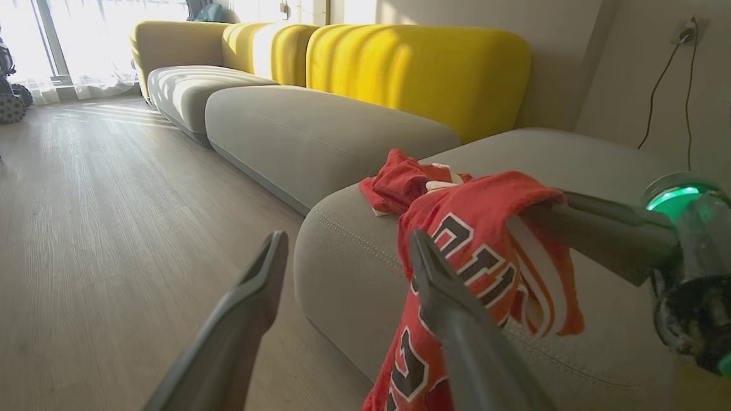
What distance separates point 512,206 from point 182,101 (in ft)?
6.512

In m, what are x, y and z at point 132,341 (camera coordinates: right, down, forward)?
(-0.526, 0.309, 0.663)

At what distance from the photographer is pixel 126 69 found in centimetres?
298.9

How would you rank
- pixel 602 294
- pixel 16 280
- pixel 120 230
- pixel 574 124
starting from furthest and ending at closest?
pixel 574 124 → pixel 120 230 → pixel 16 280 → pixel 602 294

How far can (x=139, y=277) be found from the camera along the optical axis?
0.838 metres

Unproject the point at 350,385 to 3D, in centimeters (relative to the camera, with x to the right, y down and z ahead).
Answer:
(-3.2, 36.5, 62.0)

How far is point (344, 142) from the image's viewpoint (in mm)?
882

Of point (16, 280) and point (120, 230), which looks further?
point (120, 230)

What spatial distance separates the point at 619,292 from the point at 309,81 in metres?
1.778

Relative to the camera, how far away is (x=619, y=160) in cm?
84.3

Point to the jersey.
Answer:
[465, 244]

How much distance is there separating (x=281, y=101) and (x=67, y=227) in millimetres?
891

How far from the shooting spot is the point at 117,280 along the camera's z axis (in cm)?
82.0

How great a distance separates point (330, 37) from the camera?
1.644 m

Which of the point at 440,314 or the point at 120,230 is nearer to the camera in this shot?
the point at 440,314

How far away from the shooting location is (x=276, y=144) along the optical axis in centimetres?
107.2

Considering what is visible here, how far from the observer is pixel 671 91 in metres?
1.065

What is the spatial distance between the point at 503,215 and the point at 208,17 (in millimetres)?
3750
